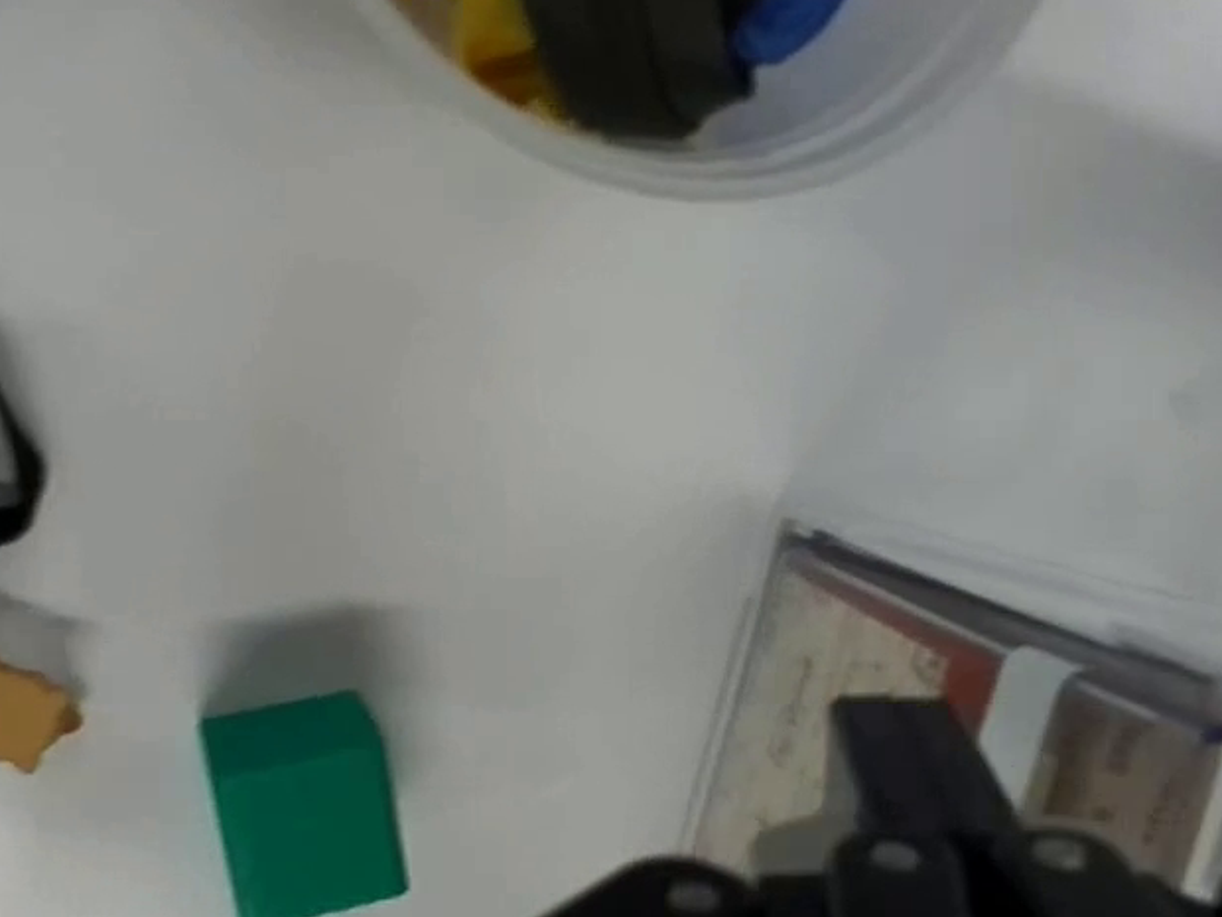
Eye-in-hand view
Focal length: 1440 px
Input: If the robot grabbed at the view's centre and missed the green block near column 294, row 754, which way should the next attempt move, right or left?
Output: left
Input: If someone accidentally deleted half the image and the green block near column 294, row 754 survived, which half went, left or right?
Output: right
